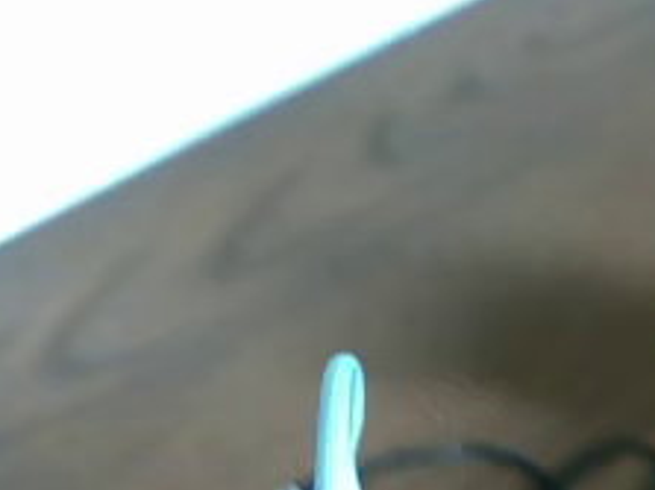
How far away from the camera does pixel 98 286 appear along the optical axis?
54.2 cm

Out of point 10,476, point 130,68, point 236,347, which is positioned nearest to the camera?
point 10,476

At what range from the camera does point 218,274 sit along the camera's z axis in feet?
1.801

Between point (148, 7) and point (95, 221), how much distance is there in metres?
0.131

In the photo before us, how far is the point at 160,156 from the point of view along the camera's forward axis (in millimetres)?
616

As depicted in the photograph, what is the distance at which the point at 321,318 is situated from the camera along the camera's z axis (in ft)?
1.728

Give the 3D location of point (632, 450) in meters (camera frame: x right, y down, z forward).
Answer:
(0.150, 0.101, 0.470)

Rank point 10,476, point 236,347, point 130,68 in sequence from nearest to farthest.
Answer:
point 10,476
point 236,347
point 130,68

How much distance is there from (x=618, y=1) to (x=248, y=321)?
0.417m

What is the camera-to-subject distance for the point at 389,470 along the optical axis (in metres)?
0.462

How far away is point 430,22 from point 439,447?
0.369 m

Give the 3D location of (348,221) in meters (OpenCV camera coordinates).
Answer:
(0.012, -0.014, 0.577)

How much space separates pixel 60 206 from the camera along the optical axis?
585 millimetres

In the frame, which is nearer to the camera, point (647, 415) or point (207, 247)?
point (647, 415)

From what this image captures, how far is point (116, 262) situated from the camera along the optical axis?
0.554 meters

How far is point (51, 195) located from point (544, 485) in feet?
1.078

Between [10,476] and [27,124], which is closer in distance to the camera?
[10,476]

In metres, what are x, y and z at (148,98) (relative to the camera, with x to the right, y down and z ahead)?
(-0.109, -0.090, 0.584)

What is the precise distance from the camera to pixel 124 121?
58.2 cm

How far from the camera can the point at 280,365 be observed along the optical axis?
50.5 cm

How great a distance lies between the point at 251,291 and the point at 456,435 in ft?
0.466

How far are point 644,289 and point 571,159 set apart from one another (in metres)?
0.112
